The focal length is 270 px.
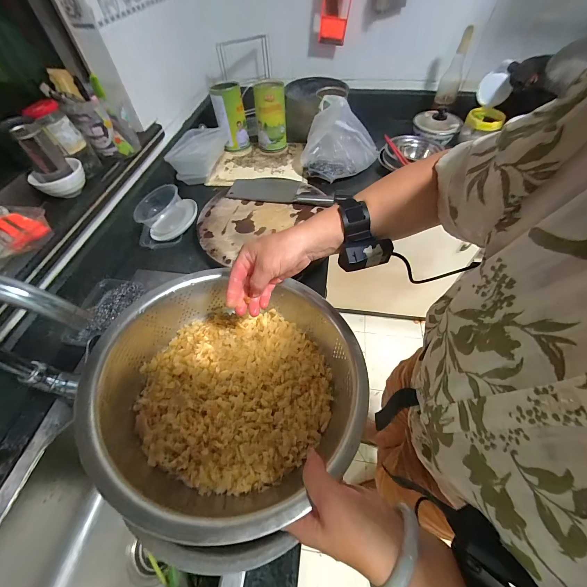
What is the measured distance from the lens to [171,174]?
0.872 m

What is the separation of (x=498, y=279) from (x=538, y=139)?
104mm

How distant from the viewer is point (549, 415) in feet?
0.622

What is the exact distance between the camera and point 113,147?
2.146 feet

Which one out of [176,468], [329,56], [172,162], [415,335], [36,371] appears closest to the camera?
[176,468]

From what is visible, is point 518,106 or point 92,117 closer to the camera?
point 92,117

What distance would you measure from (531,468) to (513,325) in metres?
0.102

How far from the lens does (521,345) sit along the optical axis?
197 millimetres

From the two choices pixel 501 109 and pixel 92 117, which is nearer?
pixel 92 117

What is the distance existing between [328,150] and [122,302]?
76.1 cm

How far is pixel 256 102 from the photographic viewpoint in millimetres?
857

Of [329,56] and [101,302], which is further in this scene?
[329,56]

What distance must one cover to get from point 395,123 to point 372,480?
4.994 feet

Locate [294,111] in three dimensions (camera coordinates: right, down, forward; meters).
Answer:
(0.002, -0.662, 0.983)

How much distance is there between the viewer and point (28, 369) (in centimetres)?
41.1

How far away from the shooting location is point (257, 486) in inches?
12.07

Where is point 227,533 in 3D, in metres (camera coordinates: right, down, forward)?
(-0.057, 0.206, 0.232)

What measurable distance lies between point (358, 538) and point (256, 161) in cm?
100.8

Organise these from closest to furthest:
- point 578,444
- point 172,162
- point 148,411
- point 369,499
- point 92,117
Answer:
point 578,444
point 369,499
point 148,411
point 92,117
point 172,162

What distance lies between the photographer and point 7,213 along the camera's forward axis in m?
0.491

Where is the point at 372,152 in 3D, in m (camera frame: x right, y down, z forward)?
(0.275, -0.491, 0.941)

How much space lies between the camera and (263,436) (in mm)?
336

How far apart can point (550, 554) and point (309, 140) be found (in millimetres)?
934
